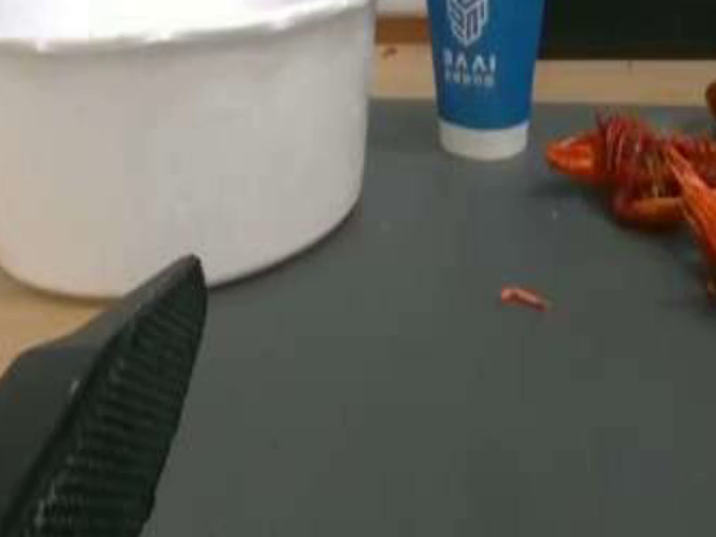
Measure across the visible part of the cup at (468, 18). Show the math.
Real span ≈ 6.7 cm
Opposite edges: (429, 21), (541, 13)
Span in pixels = √((541 - 429)² + (21 - 13)²) = 112 px
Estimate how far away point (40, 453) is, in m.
0.077
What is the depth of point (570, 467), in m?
0.212
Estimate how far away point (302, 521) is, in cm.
19.7
